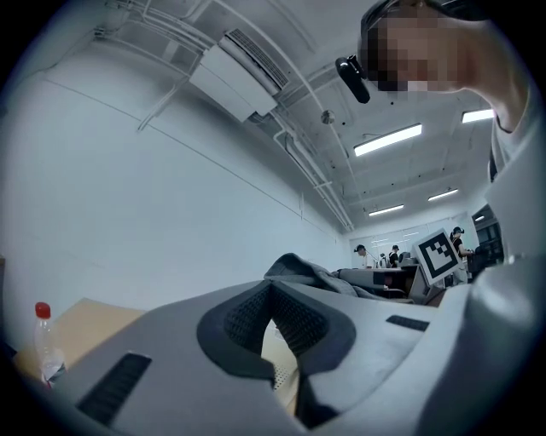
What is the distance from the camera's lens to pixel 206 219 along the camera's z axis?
1086mm

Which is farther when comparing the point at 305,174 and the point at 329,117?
the point at 305,174

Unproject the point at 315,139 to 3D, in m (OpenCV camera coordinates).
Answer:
(0.950, -1.765, 2.549)

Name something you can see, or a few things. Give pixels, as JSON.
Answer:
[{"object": "cloth", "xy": [307, 273]}]

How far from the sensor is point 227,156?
143.9 centimetres

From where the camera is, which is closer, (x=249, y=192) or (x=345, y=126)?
(x=249, y=192)

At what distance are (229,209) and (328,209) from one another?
3971 millimetres

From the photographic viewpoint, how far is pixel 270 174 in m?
2.049

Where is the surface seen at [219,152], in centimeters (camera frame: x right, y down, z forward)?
(-62.4, -76.5, 135.8)

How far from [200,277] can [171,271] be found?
230 millimetres

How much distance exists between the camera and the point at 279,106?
1529 mm

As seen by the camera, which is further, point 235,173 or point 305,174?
point 305,174

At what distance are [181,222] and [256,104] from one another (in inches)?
61.65

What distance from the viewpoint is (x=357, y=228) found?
16.751 feet

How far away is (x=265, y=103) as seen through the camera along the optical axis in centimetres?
125.9

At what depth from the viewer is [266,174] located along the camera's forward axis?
197.9cm

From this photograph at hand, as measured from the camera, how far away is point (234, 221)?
4.317ft

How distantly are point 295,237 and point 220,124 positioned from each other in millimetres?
2089
